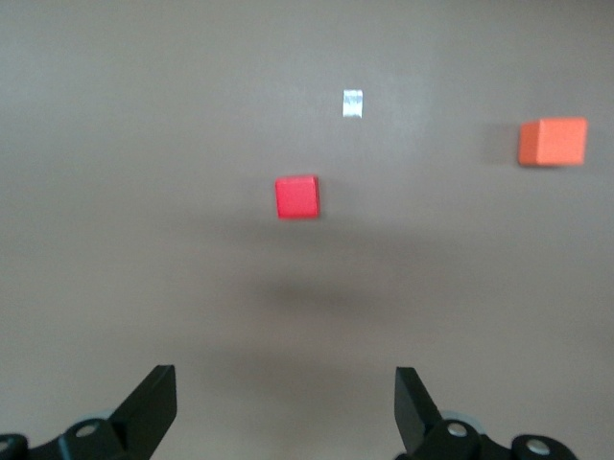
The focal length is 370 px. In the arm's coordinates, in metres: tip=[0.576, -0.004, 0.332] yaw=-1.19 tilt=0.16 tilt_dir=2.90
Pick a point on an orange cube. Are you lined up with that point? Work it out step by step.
Orange cube: at (551, 141)
Spot straight below the gripper: (326, 225)
Error right in the image ≈ 0.256 m
Error up in the image ≈ 0.102 m
Image right, in the arm's axes = (cos(yaw), sin(yaw)) = (cos(-1.19), sin(-1.19)) = (0.372, -0.928)
Image up, in the arm's axes = (-sin(yaw), cos(yaw)) = (0.928, 0.372)
Move = error right * image right + error up * image up = 0.256 * (0.372, -0.928) + 0.102 * (0.928, 0.372) = (0.190, -0.200) m
New position = tip + move = (0.576, -0.004) + (0.190, -0.200) = (0.766, -0.204) m
Distance to move = sqrt(0.190^2 + (-0.200)^2) = 0.276 m
Lined up (within 0.02 m)? 0.276 >= 0.02, so no
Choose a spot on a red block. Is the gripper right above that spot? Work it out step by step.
Red block: at (297, 194)
Spot straight below the gripper: (326, 225)
Error right in the image ≈ -0.031 m
Error up in the image ≈ 0.047 m
Image right, in the arm's axes = (cos(yaw), sin(yaw)) = (cos(-1.19), sin(-1.19)) = (0.372, -0.928)
Image up, in the arm's axes = (-sin(yaw), cos(yaw)) = (0.928, 0.372)
Move = error right * image right + error up * image up = -0.031 * (0.372, -0.928) + 0.047 * (0.928, 0.372) = (0.032, 0.046) m
New position = tip + move = (0.576, -0.004) + (0.032, 0.046) = (0.608, 0.042) m
Distance to move = sqrt(0.032^2 + 0.046^2) = 0.056 m
Lined up (within 0.02 m)? 0.056 >= 0.02, so no
